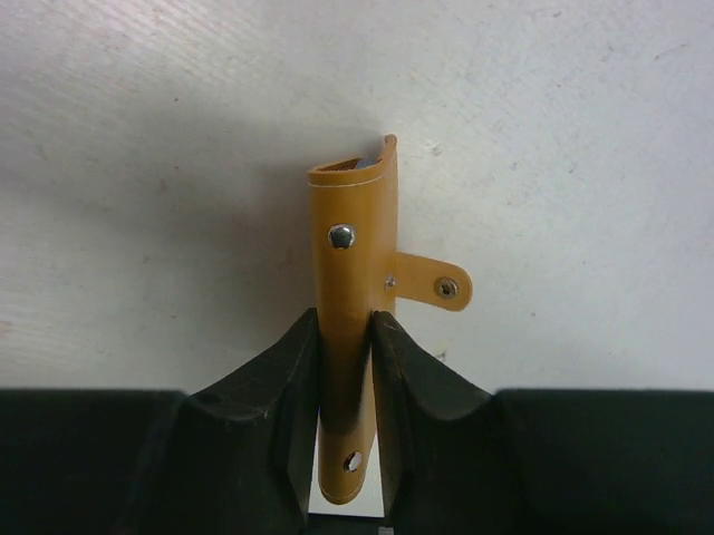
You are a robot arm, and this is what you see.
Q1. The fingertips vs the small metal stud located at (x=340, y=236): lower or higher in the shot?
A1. Lower.

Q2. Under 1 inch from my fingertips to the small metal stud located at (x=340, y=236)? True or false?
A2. False.

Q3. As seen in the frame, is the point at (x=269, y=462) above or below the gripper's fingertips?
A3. Below.

